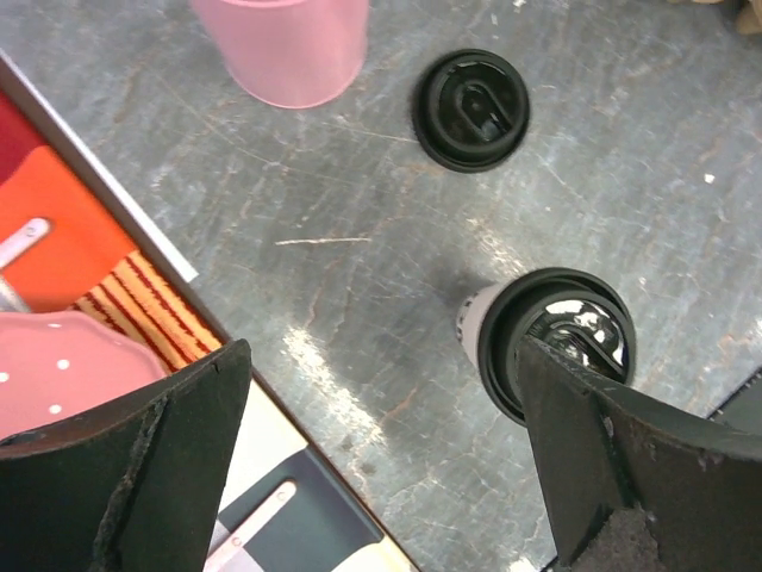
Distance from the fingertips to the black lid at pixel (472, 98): 246 mm.
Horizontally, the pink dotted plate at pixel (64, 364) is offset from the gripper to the left.
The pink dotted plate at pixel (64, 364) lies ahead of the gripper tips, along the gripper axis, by 84 mm.
